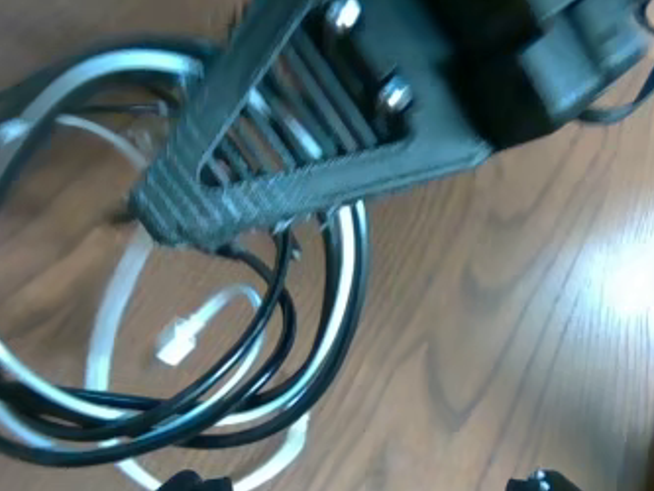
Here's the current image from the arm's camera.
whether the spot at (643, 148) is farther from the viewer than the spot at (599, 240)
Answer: Yep
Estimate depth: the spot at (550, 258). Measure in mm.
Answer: 503
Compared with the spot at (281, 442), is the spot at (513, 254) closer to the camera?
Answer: Nope
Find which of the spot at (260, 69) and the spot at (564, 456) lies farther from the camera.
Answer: spot at (564, 456)
